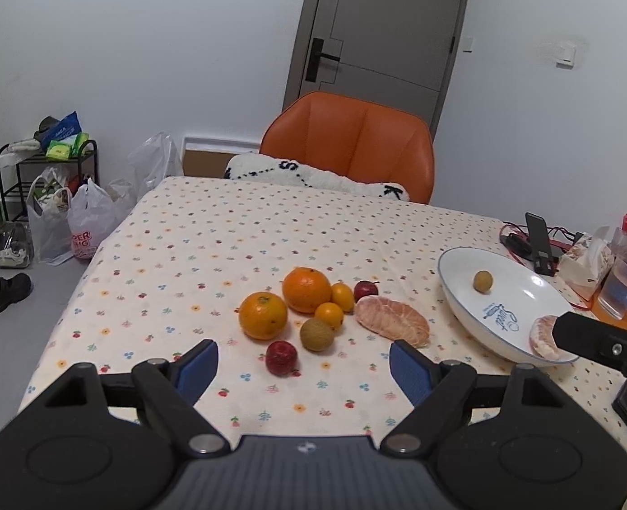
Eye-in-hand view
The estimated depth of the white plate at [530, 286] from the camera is 384 millimeters.
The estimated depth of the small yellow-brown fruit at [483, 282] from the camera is 379 millimeters.
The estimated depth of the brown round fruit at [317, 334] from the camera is 255 millimeters.
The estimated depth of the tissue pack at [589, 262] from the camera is 438 millimeters.
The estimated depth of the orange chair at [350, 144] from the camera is 914 millimeters.
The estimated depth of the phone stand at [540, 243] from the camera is 514 millimeters.
